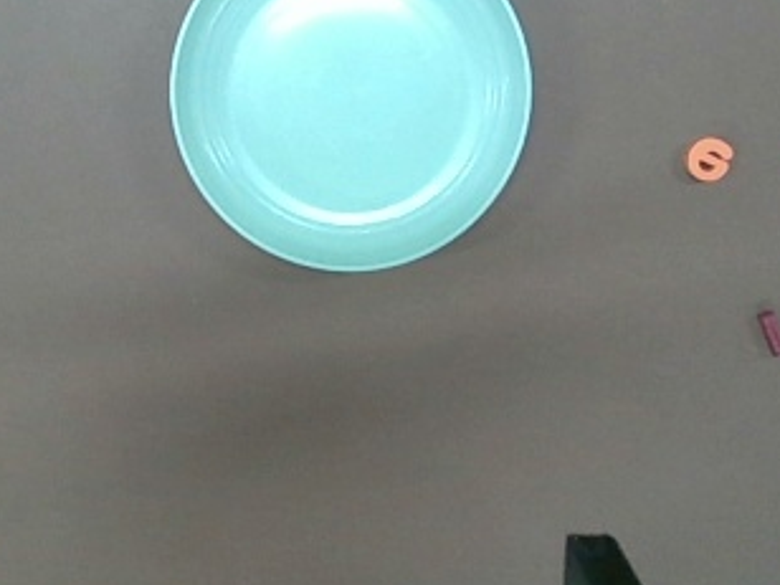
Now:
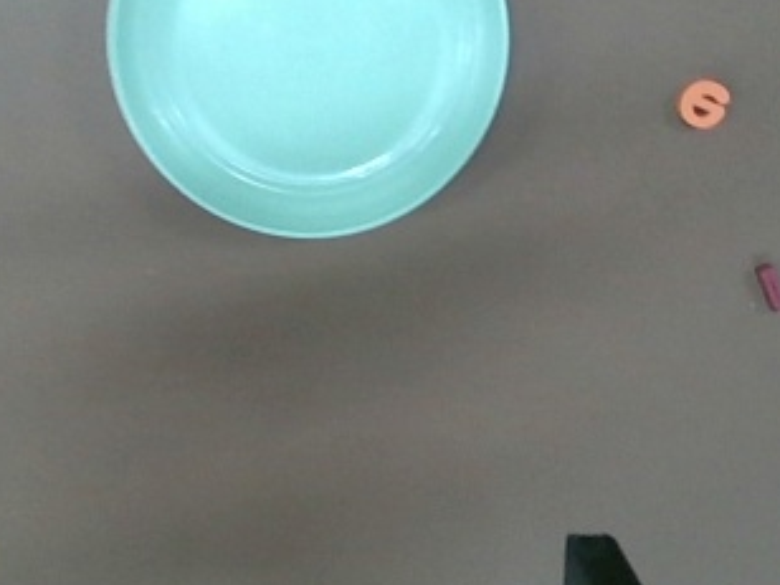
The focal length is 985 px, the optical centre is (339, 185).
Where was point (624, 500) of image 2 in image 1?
[633, 535]
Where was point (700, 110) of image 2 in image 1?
[705, 164]
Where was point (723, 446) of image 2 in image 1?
[727, 485]
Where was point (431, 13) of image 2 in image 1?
[461, 70]
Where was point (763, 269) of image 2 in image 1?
[765, 316]
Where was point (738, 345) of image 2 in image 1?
[741, 387]
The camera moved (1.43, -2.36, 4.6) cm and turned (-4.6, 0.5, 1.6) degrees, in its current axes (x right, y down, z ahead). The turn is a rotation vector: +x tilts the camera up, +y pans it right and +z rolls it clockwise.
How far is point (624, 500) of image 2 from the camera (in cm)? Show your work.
Match in image 1: (633, 535)
Lens distortion: small
Corrected for the turn = (633, 535) rotated by (4.6, -0.5, -1.6) degrees = (625, 440)
Disparity in y = 440 - 500 = -60 px
Pixels from centre = 440 - 185 = 255 px
Depth = (focal length * move down - pixels from centre * move ahead) / disparity = (985 * (-2.36) - 255 * 4.6) / (-60) = (-2324.6 - 1173) / (-60) = -3497.6 / (-60) = 58.3 cm
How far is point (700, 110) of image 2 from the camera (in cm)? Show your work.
Match in image 1: (705, 164)
Lens distortion: small
Corrected for the turn = (705, 164) rotated by (4.6, -0.5, -1.6) degrees = (695, 75)
Disparity in y = 75 - 110 = -35 px
Pixels from centre = 75 - 185 = -110 px
Depth = (focal length * move down - pixels from centre * move ahead) / disparity = (985 * (-2.36) - (-110) * 4.6) / (-35) = (-2324.6 - (-506)) / (-35) = -1818.6 / (-35) = 52.0 cm
